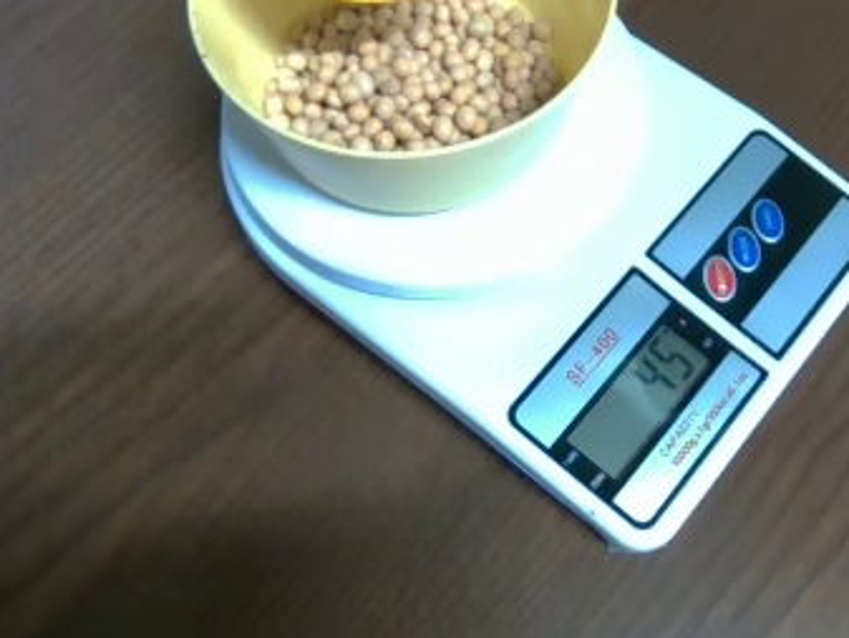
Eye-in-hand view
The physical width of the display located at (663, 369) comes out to 2.0 cm.
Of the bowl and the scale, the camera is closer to the bowl.
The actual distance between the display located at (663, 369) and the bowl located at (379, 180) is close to 10.3 cm.
